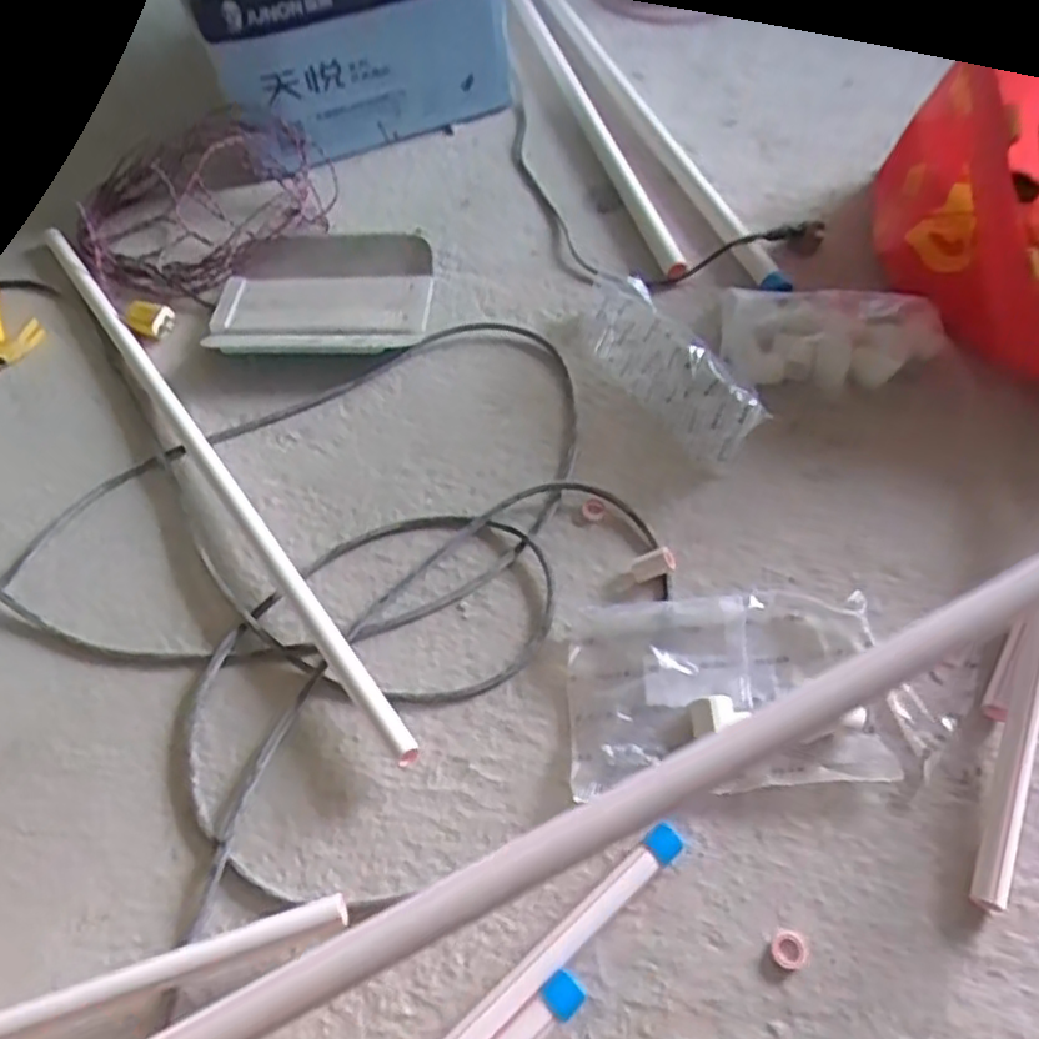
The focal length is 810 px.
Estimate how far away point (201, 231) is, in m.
0.937
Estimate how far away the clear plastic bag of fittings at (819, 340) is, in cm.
80.6
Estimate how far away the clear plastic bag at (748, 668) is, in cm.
61.1
